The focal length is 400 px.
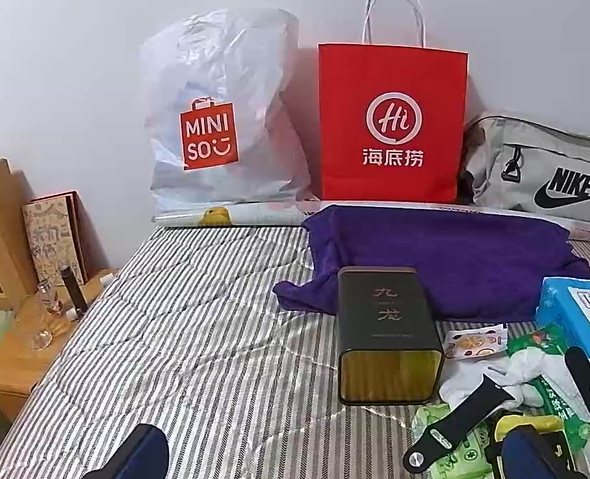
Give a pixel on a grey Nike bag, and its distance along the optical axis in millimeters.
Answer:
(551, 169), 555 millimeters

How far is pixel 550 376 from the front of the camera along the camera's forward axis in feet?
0.849

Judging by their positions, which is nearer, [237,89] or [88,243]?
[237,89]

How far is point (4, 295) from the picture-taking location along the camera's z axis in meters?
0.829

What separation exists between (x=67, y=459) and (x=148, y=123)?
506mm

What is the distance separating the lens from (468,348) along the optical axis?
12.56 inches

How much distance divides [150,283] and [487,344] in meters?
0.402

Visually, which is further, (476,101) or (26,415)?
(476,101)

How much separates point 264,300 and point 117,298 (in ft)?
0.636

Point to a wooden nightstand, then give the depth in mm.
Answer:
[25,357], 638 mm

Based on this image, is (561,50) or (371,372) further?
(561,50)

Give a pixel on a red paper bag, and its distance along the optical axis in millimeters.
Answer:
(392,123), 592 millimeters

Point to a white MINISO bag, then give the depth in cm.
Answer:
[220,117], 55.6 cm

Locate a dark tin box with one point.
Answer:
(386,334)

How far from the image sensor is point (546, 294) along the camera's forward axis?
35.1 centimetres

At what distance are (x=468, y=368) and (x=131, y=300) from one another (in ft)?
1.270

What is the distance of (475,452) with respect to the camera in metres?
0.222

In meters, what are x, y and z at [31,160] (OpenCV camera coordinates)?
(-0.622, -0.215, 0.785)

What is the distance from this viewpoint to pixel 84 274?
0.843 meters

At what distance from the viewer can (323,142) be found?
24.66 inches

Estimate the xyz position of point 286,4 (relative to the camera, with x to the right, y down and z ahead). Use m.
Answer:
(-0.025, -0.416, 0.614)

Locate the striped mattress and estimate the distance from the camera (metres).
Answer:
[214, 383], 0.332 metres

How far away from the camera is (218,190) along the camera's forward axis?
1.968 feet
